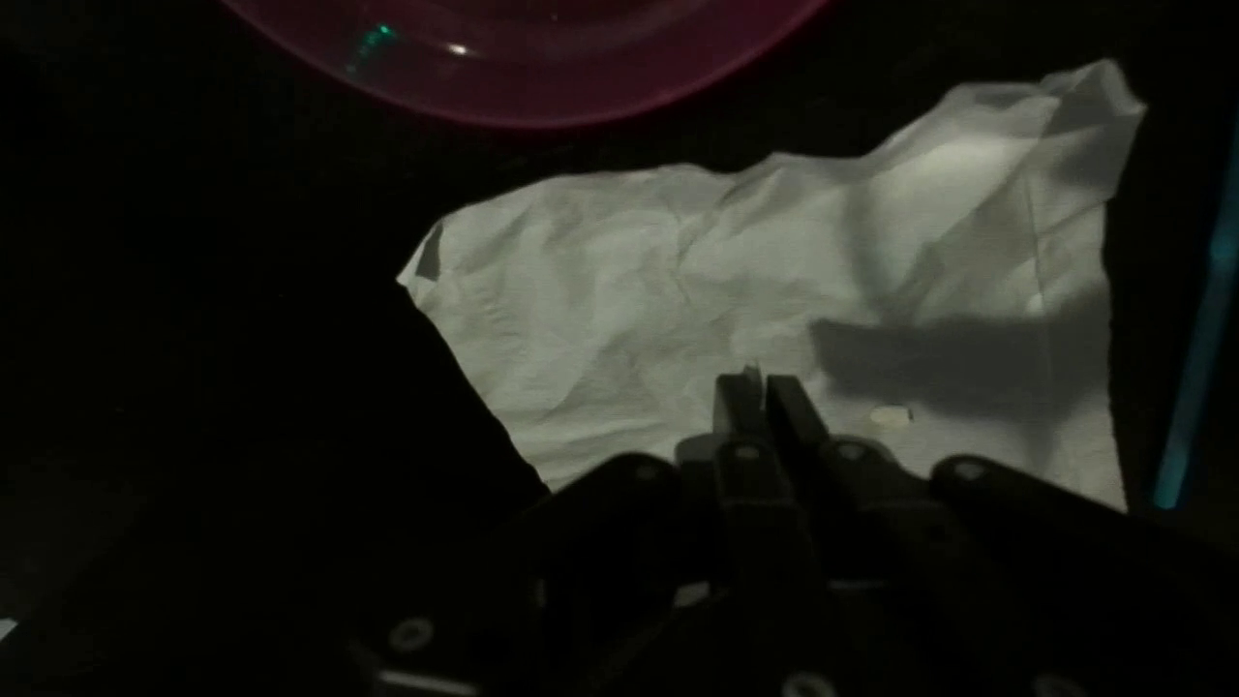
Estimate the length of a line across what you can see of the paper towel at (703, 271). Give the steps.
Real size: about 20.5 cm
Edge pixels: (409, 263), (1107, 283)
Size in the image = sqrt((1107 - 409)^2 + (283 - 263)^2) = 698 px
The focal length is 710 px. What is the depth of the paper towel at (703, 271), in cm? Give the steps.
Depth = focal length * real size / size in the image = 710 * 20.5 / 698 = 20.9 cm
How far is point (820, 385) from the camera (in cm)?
23.4
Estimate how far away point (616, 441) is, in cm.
26.4
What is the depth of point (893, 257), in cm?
19.8
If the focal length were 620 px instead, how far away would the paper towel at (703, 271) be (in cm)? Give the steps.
Depth = focal length * real size / size in the image = 620 * 20.5 / 698 = 18.2 cm
